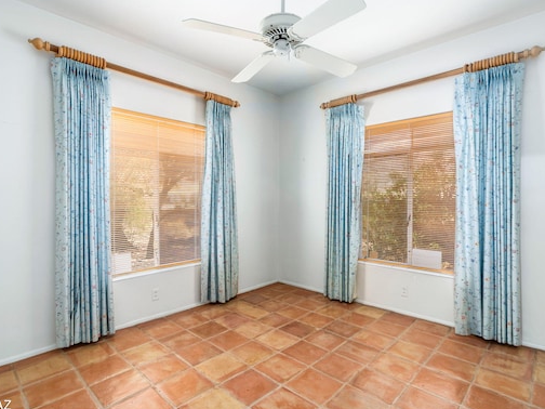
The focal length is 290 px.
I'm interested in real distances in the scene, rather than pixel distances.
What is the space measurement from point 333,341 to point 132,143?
277 centimetres

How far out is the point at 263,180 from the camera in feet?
14.2

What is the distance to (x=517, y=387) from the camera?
2094mm

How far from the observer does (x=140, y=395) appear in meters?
1.94

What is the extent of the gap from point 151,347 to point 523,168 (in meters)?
3.62

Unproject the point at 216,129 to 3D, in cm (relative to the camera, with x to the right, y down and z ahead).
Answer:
(-70, -94, 354)

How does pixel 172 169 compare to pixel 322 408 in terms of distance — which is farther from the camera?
pixel 172 169

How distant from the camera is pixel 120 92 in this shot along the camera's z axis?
111 inches

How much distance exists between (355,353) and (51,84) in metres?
3.45

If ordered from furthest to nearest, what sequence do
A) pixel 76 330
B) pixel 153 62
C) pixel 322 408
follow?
pixel 153 62 > pixel 76 330 > pixel 322 408

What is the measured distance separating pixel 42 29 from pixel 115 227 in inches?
71.4

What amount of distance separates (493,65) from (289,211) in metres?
2.85

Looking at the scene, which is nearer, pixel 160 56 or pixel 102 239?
pixel 102 239

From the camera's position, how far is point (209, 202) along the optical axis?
136 inches

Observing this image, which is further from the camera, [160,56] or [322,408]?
[160,56]

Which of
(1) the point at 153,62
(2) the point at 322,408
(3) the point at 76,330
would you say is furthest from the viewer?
(1) the point at 153,62

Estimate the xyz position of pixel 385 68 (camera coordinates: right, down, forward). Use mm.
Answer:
(1316, -1596, 3395)

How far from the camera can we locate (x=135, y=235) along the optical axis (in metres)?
2.99

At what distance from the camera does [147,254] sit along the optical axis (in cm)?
309

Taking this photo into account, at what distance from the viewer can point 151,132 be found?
3.10 metres

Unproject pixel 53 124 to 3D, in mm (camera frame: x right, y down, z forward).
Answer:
(-1880, -685, 2401)

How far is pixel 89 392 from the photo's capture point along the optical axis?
76.8 inches

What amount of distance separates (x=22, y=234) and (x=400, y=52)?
4.01 m
